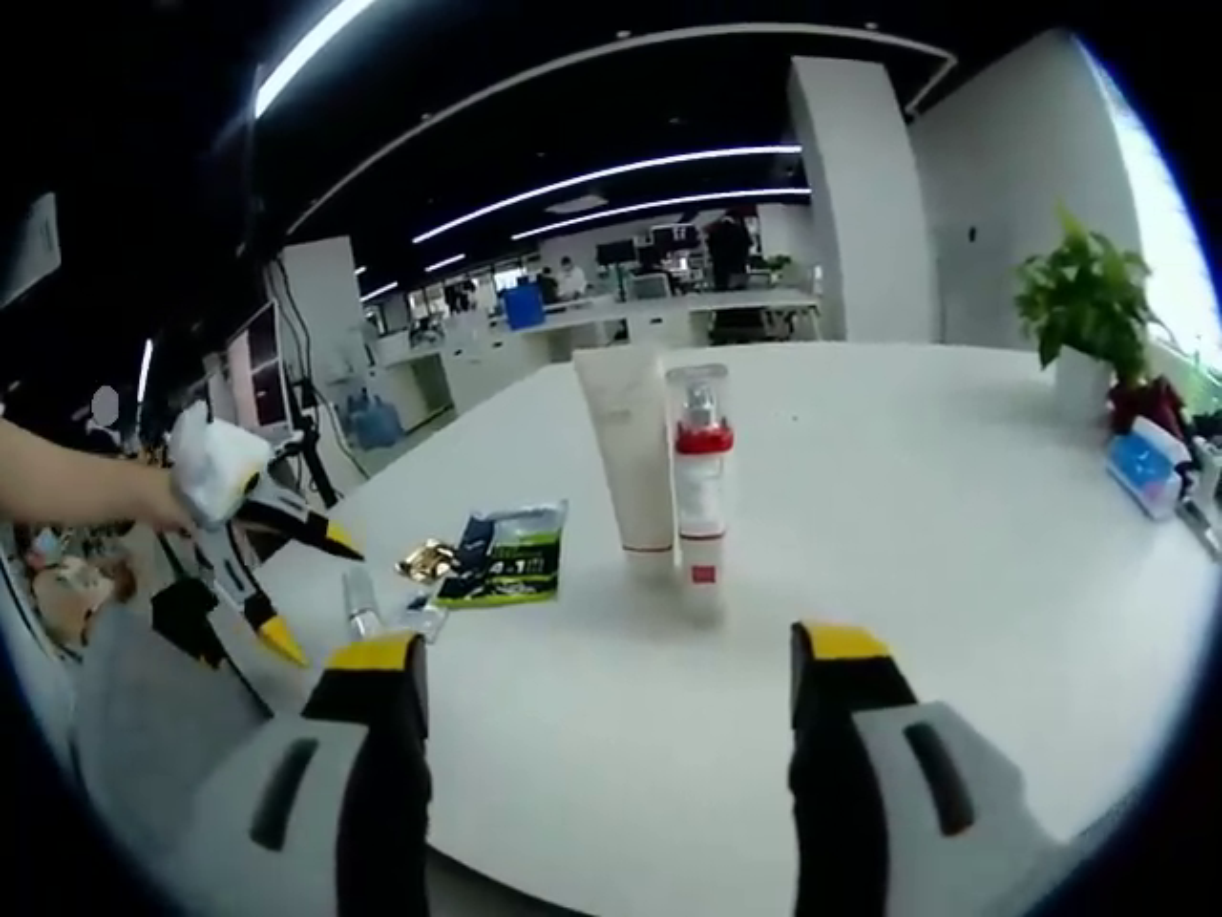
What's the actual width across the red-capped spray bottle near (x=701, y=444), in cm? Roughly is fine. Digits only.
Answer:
3
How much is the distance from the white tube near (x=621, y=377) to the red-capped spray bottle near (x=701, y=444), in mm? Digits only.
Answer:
66
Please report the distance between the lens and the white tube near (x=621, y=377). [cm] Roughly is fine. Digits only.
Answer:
25
